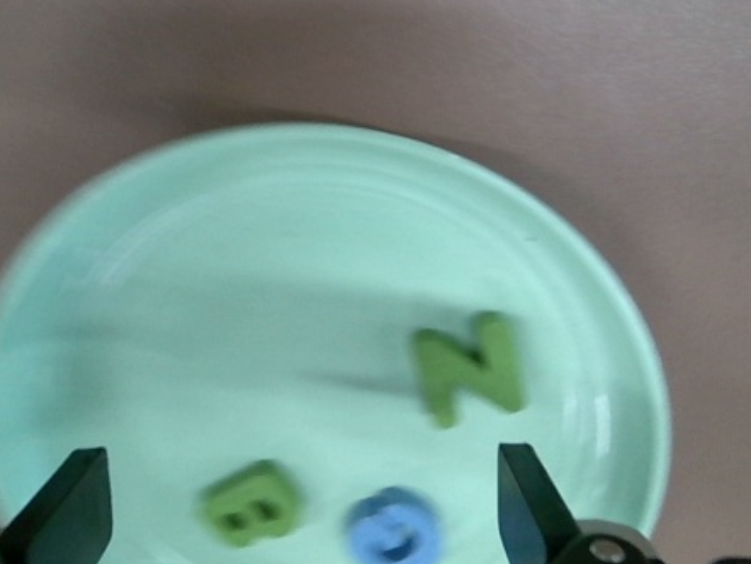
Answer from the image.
In a straight line, how far is the pale green plate near (209, 316) from the fingertips (millimeters)?
Answer:
56 mm
How far to the left or right of where the gripper is pointing is the green N-shaped letter near (451, 367) (millimeters)?
Answer:
Right by 42 mm
How far ahead along the tool axis is the green N-shaped letter near (451, 367) from the TCP (millimeters)?
Answer:
31 mm
End effector frame, image vertical: up or down toward the green N-shaped letter near (451, 367)?
Answer:
Up
